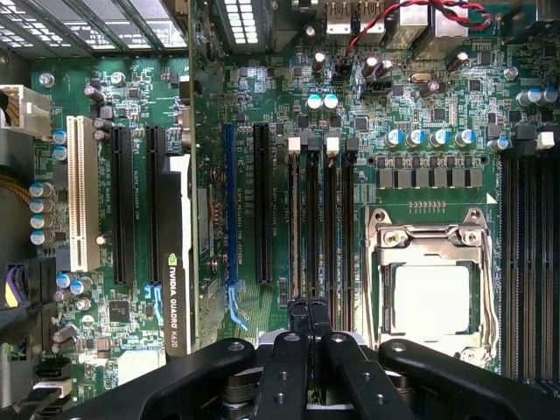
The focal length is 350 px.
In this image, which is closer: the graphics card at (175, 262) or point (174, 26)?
The graphics card at (175, 262).

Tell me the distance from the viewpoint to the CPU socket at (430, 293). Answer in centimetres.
Approx. 19.7 cm.

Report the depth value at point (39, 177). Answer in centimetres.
Approx. 20.2 cm.

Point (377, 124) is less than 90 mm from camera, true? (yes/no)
No.

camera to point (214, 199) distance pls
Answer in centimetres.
Approx. 16.0 cm.

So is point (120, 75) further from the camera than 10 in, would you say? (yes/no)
No.

